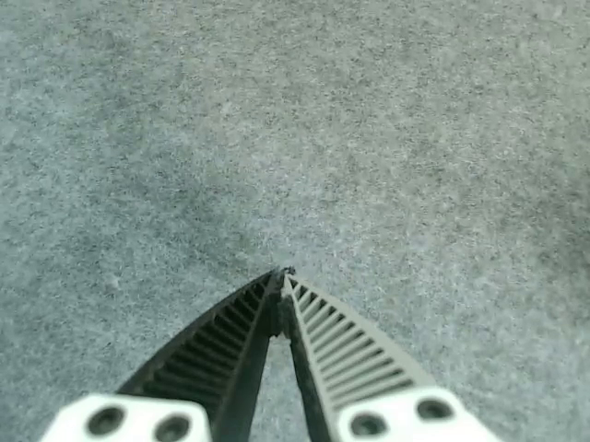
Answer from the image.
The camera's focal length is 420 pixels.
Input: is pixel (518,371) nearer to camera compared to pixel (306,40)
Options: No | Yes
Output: Yes
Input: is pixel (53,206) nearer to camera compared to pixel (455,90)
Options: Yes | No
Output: Yes
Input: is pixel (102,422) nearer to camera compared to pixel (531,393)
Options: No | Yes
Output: Yes
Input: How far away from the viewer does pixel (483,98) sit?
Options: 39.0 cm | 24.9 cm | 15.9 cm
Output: 24.9 cm
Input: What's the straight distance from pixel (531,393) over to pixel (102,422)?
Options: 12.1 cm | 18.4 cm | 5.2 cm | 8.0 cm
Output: 18.4 cm
